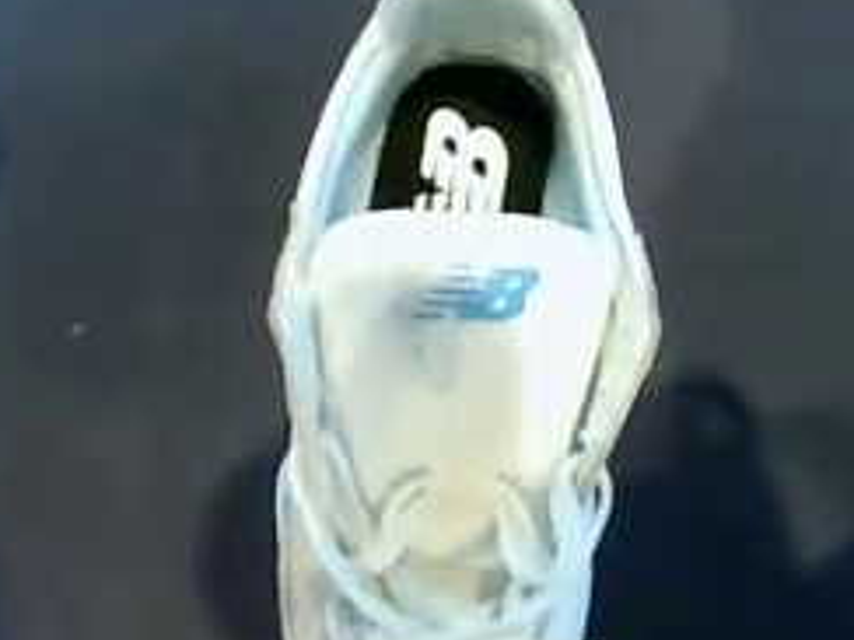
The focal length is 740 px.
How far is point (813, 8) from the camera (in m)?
0.283
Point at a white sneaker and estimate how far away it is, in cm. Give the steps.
Location: (460, 295)
Endpoints: (288, 393), (635, 393)
Size in the image = 635 − 288 = 347 px
Real size ≈ 8.5 cm
Depth = focal length × real size ÷ size in the image = 740 × 8.5 ÷ 347 = 18.1 cm
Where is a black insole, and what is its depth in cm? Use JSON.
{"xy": [470, 138], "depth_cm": 22.8}
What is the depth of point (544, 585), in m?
0.184
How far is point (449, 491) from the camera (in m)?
0.179
